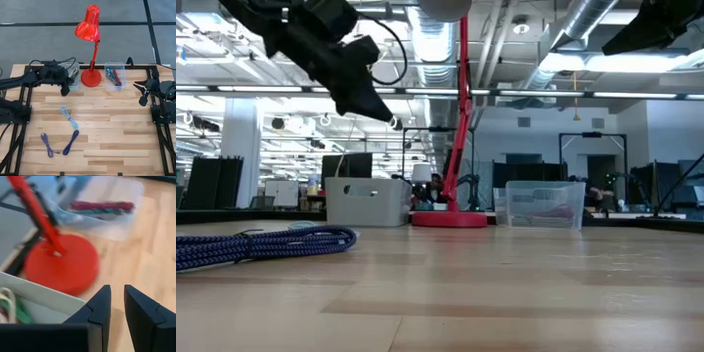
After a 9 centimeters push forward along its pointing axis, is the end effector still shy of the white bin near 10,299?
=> yes
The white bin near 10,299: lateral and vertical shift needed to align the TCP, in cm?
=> left: 17.2, then down: 9.2
